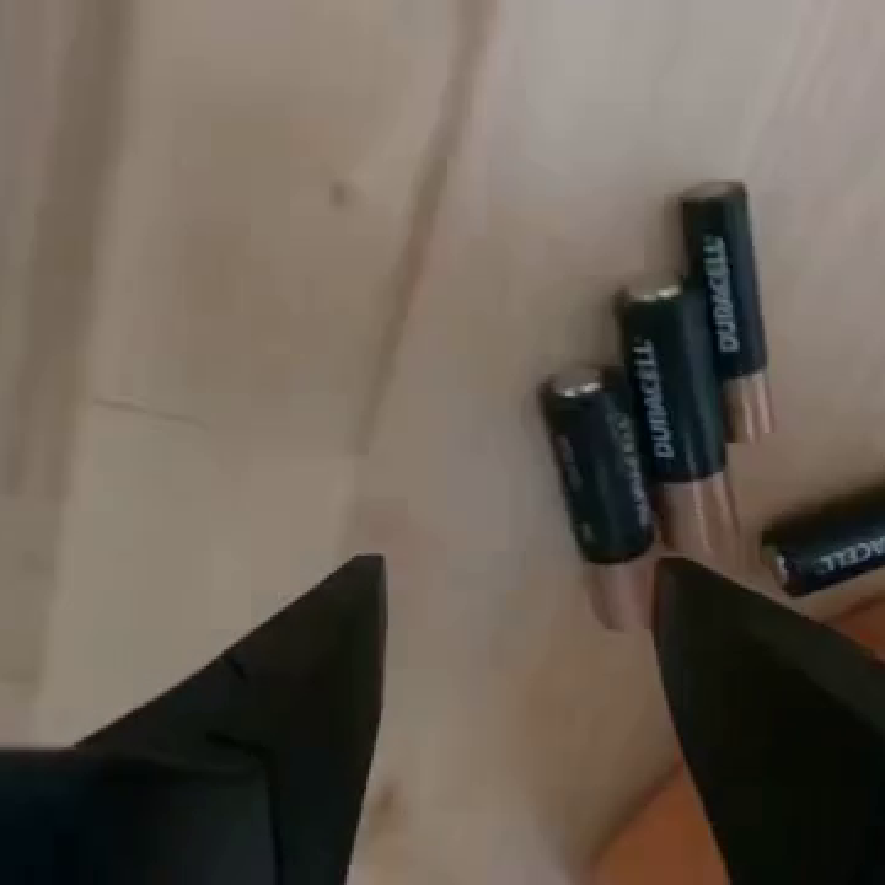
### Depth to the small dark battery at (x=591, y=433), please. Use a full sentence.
In camera coordinates, the small dark battery at (x=591, y=433) has a depth of 134 mm.

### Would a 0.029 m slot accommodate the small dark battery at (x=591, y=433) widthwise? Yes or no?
Yes.

